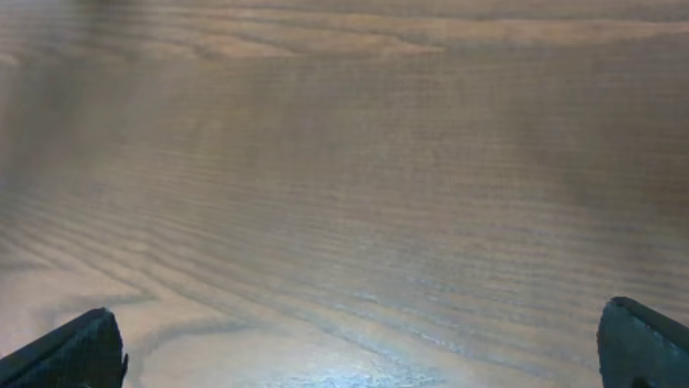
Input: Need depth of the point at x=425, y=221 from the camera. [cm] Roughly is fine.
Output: About 27 cm from the camera.
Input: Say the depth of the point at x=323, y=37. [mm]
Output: Somewhere near 336 mm.
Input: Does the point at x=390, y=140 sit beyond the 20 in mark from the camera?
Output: Nope
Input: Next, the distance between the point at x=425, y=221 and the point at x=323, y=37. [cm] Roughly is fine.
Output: About 15 cm, straight-line.
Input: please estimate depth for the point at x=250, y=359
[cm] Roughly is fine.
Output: 29 cm, roughly.
